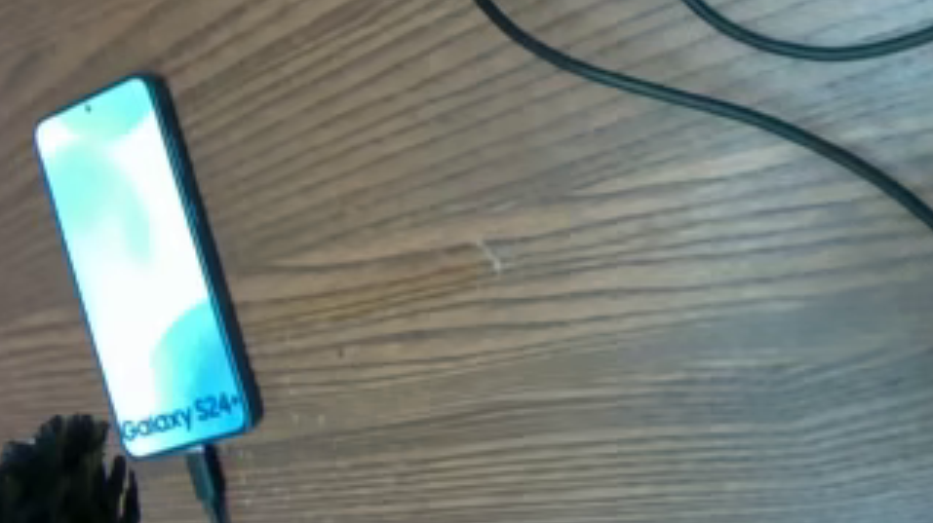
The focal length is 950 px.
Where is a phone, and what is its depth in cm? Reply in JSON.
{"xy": [112, 159], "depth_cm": 40.9}
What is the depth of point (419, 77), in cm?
36.5
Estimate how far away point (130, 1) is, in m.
0.413
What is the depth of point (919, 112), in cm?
30.3
